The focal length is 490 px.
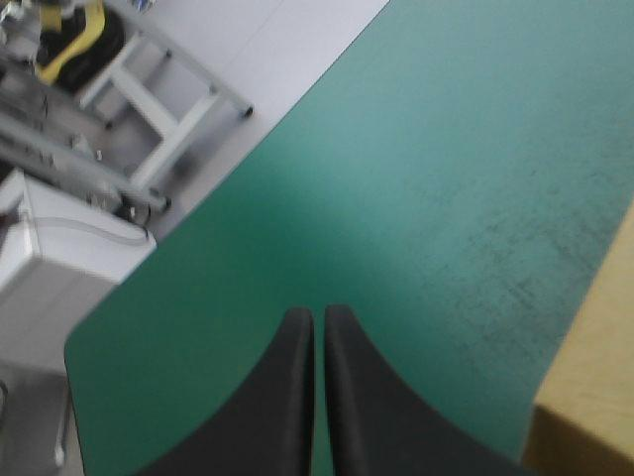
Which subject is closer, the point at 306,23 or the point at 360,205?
the point at 360,205

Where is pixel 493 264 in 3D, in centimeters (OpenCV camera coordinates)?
(15.1, 4.2, 41.1)

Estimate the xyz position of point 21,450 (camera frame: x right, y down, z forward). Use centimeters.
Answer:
(-101.0, 82.2, 171.0)

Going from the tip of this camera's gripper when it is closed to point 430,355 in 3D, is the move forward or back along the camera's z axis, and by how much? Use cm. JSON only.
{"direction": "forward", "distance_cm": 28.9}

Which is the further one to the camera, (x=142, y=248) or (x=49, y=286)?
(x=142, y=248)

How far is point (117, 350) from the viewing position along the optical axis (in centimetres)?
62.0

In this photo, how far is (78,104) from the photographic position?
102.56 inches

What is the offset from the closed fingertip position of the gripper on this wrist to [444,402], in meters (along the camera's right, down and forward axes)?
(0.102, 0.117, 0.269)

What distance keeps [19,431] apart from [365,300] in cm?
183.7

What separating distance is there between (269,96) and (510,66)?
145.8 cm

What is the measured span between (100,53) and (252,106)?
1.308 meters

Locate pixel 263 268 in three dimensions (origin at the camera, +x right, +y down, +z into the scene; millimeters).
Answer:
(-56, 61, 547)

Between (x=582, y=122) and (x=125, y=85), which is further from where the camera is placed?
(x=125, y=85)

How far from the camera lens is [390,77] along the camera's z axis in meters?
0.559

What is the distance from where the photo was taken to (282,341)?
9.7 cm

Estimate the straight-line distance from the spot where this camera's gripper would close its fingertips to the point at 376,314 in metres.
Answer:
0.340

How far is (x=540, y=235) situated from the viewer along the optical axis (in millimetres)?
399

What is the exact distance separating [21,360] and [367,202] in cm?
108.2

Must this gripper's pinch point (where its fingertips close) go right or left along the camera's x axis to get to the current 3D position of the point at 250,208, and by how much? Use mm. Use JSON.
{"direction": "left", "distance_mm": 79}

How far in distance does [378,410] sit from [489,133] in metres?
0.430

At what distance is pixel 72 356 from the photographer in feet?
2.179

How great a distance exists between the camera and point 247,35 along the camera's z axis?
2.130 m

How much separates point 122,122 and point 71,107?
1.332ft

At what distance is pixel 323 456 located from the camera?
422 millimetres

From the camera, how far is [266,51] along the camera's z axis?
2000 millimetres

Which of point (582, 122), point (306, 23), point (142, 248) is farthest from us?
point (306, 23)

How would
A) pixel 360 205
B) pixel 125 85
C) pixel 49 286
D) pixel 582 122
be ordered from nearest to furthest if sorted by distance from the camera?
pixel 582 122 → pixel 360 205 → pixel 49 286 → pixel 125 85
